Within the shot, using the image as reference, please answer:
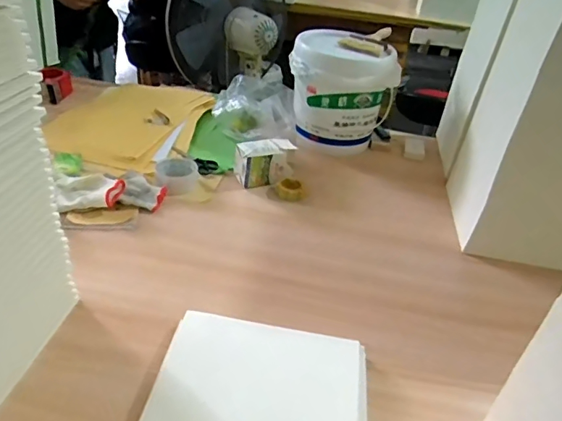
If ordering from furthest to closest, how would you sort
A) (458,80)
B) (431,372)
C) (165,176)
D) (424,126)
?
(424,126) → (458,80) → (165,176) → (431,372)

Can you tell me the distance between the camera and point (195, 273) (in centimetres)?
81.5

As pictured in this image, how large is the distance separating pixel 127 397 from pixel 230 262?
0.287 meters

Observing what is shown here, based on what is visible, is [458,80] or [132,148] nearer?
[132,148]

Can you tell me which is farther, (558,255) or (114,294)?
(558,255)

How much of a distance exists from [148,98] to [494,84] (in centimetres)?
85.2

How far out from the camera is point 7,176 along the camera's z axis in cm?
57.8

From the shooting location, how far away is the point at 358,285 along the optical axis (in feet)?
2.796

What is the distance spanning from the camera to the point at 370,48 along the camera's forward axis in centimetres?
113.0

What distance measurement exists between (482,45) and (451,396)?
0.767 meters

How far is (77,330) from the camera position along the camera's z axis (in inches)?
28.08

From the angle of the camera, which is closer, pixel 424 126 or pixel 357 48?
pixel 357 48

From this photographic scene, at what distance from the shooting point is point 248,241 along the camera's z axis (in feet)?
2.945

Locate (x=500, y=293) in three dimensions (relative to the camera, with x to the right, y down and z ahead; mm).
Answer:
(397, 150, 878)

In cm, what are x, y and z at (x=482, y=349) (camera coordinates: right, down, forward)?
(31.9, 22.1, 76.7)

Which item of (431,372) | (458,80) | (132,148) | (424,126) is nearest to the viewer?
(431,372)

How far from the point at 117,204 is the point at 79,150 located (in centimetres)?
24.2

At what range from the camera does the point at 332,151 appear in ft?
3.903

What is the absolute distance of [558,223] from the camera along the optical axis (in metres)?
0.834

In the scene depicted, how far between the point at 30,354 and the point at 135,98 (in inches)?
32.01

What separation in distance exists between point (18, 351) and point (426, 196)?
0.850 m

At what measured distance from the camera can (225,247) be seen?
0.879 meters

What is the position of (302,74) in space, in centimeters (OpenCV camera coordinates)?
(5.0, -31.5, 112.4)
